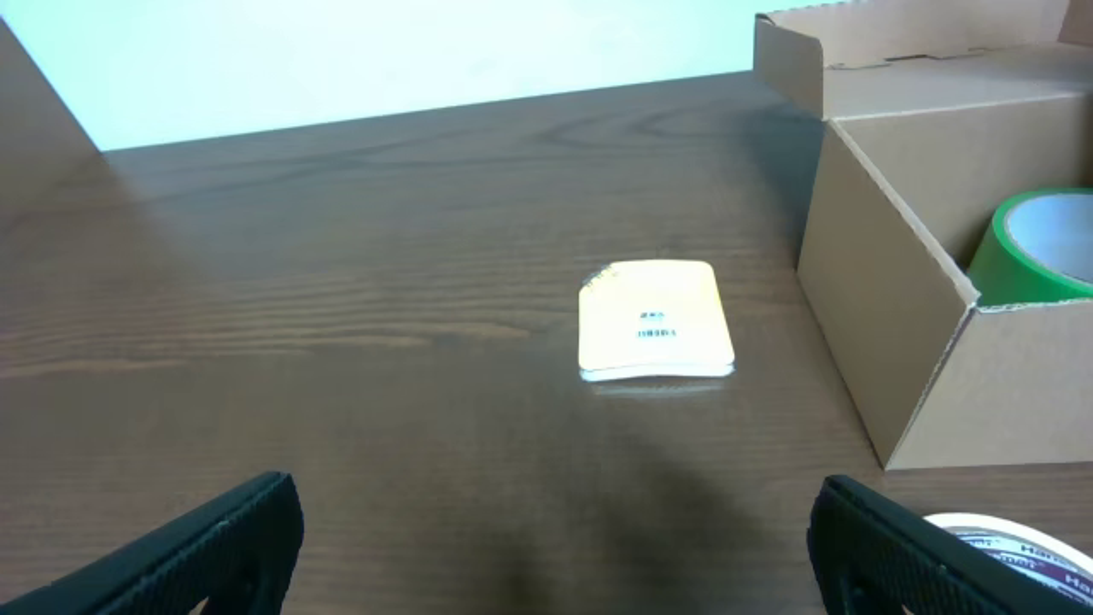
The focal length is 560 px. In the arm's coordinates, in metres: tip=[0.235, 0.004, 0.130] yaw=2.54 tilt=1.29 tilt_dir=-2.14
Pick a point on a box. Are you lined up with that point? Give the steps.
Box: pixel (946, 84)
Spot straight below the gripper: below the picture
Offset right in the picture ~ 0.213 m
Offset up in the picture ~ 0.259 m
Picture right, in the arm's axes = (cos(yaw), sin(yaw)) = (cos(2.54), sin(2.54)) = (-0.824, 0.566)
Picture up, in the arm's axes = (-sin(yaw), cos(yaw)) = (-0.566, -0.824)
Move = offset right * picture right + offset up * picture up = 0.213 * (-0.824, 0.566) + 0.259 * (-0.566, -0.824) = (-0.322, -0.093) m
Goal = tip + move = (0.235, 0.004) + (-0.322, -0.093) = (-0.087, -0.089) m
Distance to move = sqrt((-0.322)**2 + (-0.093)**2) = 0.335 m
Lined up (within 0.02 m)? 0.335 >= 0.02, so no
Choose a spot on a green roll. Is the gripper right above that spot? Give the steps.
Green roll: pixel (1030, 267)
Spot straight below the gripper: below the picture
Offset right in the picture ~ 0.206 m
Offset up in the picture ~ 0.147 m
Picture right, in the arm's axes = (cos(yaw), sin(yaw)) = (cos(2.54), sin(2.54)) = (-0.824, 0.566)
Picture up, in the arm's axes = (-sin(yaw), cos(yaw)) = (-0.566, -0.824)
Move = offset right * picture right + offset up * picture up = 0.206 * (-0.824, 0.566) + 0.147 * (-0.566, -0.824) = (-0.253, -0.005) m
Goal = tip + move = (0.235, 0.004) + (-0.253, -0.005) = (-0.018, -0.001) m
Distance to move = sqrt((-0.253)**2 + (-0.005)**2) = 0.253 m
Lined up (within 0.02 m)? 0.253 >= 0.02, so no
